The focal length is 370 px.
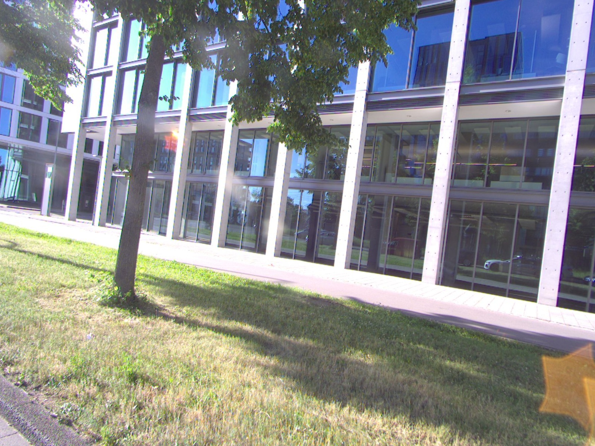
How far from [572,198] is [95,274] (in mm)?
14805

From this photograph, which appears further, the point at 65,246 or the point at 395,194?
the point at 395,194

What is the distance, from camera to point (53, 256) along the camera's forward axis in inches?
365

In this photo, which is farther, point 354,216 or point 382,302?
point 354,216

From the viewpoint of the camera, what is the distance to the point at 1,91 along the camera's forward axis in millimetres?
41424

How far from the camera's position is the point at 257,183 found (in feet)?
67.9

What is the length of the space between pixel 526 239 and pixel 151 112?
44.3ft

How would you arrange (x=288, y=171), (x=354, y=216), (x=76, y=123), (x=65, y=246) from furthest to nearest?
(x=76, y=123), (x=288, y=171), (x=354, y=216), (x=65, y=246)

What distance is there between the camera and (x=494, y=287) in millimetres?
15337

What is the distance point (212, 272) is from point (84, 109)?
79.8 ft

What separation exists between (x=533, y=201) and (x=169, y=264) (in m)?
12.9

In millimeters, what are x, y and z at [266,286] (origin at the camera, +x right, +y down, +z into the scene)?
(-752, 1531, 9188)

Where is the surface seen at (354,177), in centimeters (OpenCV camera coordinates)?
(242, -184, 1536)

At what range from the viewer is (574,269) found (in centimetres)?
1247

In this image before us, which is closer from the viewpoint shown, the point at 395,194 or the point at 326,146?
the point at 326,146

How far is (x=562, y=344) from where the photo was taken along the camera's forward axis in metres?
6.65

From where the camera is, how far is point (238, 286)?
28.8 ft

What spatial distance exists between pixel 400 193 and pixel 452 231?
9.82 feet

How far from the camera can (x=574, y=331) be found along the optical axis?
788cm

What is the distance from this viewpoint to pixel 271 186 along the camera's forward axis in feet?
66.1

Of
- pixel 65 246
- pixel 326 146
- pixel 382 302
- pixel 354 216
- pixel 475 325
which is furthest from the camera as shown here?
pixel 354 216

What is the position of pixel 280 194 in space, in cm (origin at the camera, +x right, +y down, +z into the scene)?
(-75, -131, 1746)

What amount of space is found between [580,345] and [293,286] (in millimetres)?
5985
